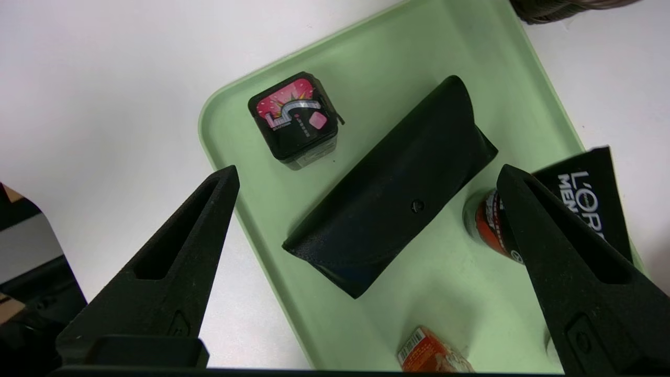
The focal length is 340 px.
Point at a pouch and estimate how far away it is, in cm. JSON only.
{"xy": [392, 194], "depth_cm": 23.8}
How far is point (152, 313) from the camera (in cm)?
6.5
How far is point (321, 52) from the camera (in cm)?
27.7
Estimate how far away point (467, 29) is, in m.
0.280
